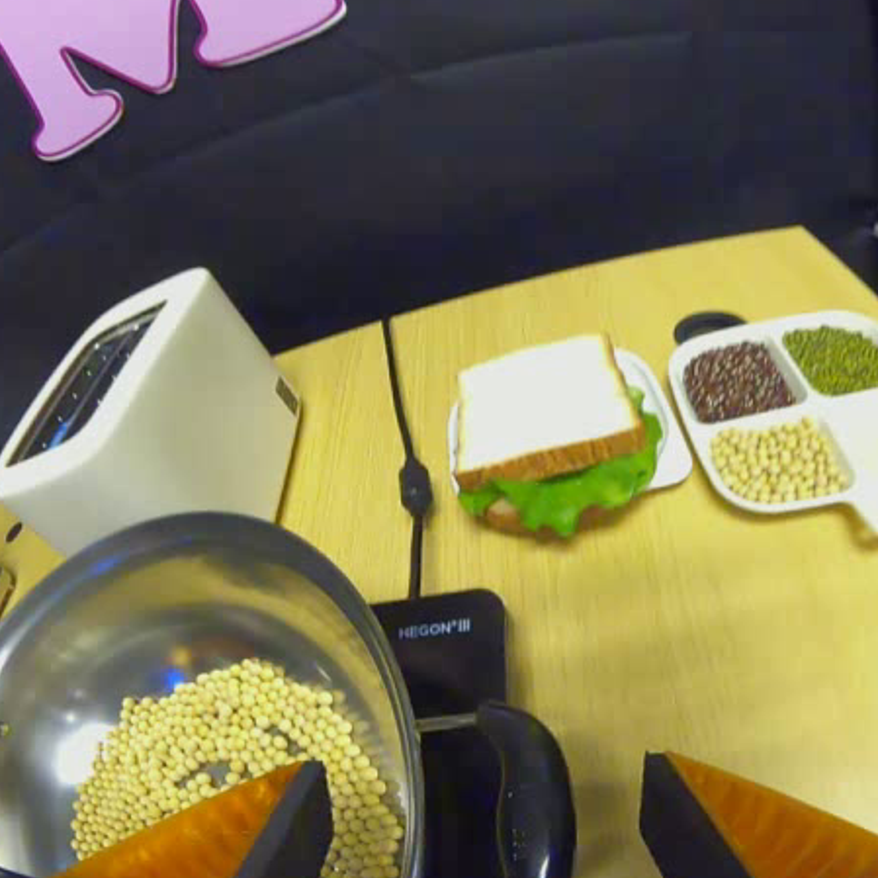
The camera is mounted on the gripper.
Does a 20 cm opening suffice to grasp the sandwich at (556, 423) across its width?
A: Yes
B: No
A
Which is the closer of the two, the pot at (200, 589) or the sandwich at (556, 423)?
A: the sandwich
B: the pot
B
